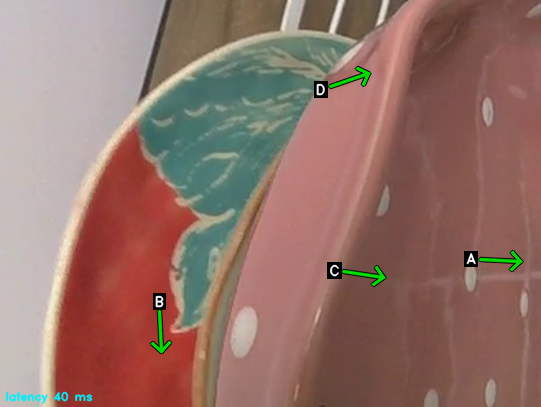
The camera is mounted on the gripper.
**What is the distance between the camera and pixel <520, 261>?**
175 millimeters

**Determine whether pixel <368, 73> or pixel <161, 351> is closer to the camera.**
Pixel <368, 73>

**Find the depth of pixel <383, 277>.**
125 millimeters

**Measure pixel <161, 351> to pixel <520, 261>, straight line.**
112 millimeters

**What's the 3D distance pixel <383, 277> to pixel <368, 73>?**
47 millimeters

